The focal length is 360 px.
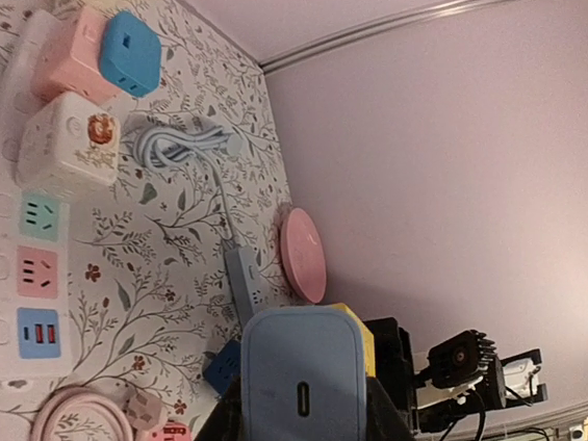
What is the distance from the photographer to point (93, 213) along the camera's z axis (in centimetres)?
29.4

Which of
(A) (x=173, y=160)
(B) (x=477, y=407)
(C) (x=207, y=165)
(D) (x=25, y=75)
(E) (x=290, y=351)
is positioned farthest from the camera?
(C) (x=207, y=165)

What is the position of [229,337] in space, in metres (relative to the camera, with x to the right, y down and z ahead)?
(-0.086, 0.155, 0.448)

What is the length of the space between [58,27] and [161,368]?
1.129ft

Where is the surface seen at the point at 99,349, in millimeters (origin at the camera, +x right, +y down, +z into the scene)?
(-169, 112, 263)

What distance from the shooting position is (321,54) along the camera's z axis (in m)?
0.828

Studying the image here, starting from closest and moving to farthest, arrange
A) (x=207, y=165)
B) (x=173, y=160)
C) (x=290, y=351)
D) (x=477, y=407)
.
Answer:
(x=290, y=351) < (x=477, y=407) < (x=173, y=160) < (x=207, y=165)

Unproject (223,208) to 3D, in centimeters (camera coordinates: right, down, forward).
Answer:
(-10.4, -1.7, 51.4)

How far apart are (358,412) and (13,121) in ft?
0.917

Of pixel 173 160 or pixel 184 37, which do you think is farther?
pixel 184 37

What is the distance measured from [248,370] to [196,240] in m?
0.377

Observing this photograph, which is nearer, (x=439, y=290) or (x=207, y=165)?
(x=207, y=165)

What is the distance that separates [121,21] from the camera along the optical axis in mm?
224

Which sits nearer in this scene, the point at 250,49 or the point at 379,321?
the point at 379,321

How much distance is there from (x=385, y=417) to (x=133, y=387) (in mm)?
296

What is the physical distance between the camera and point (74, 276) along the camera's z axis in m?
0.259

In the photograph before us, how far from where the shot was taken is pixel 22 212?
198 millimetres

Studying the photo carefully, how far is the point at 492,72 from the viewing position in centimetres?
67.9

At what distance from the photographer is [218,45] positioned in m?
0.614

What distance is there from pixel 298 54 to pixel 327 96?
136 mm

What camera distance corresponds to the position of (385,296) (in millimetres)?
770

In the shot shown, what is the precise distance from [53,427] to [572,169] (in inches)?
37.08

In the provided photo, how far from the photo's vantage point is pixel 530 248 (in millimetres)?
653
